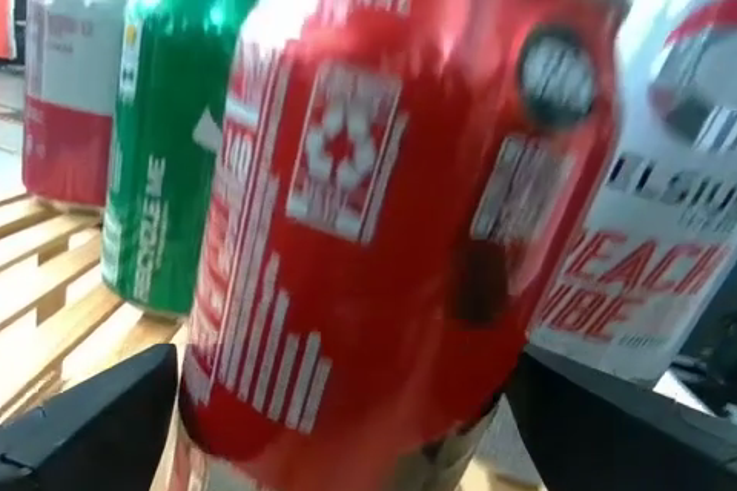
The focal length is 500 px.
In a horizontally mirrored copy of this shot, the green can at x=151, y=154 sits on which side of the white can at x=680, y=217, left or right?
right
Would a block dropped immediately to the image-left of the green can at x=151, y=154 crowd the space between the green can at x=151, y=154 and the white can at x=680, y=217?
no
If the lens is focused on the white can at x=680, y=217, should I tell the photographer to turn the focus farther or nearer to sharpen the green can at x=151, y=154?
farther
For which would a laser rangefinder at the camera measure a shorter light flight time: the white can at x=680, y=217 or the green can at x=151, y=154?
the white can
